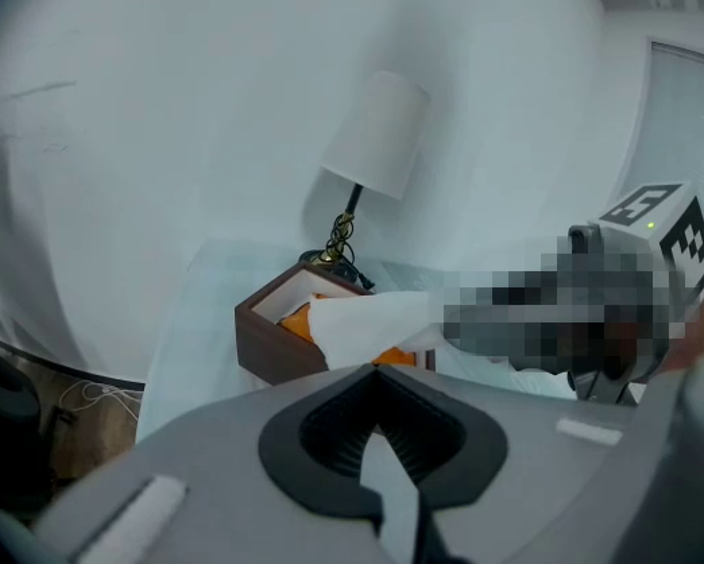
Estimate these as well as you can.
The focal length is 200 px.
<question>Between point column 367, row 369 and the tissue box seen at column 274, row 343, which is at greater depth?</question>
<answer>tissue box seen at column 274, row 343</answer>
